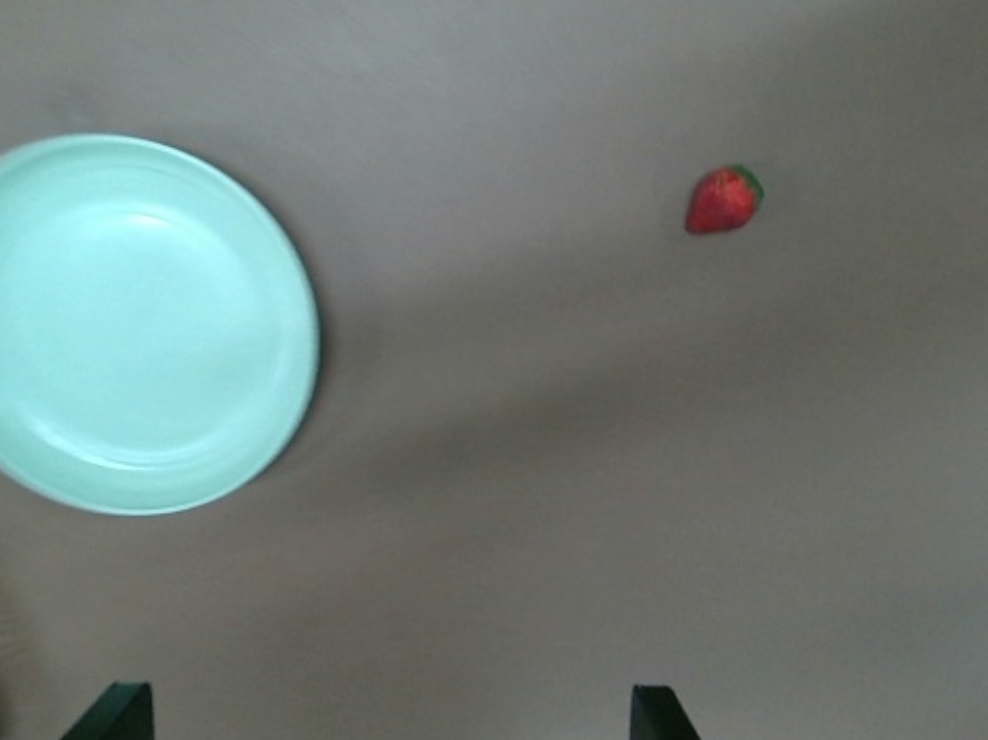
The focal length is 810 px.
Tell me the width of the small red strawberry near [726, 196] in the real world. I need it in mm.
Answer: 33 mm.
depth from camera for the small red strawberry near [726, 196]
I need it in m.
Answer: 0.396 m.
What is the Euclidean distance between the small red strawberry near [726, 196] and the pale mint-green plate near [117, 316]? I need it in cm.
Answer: 31.9 cm.
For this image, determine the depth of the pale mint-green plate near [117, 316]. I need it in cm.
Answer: 42.6 cm.
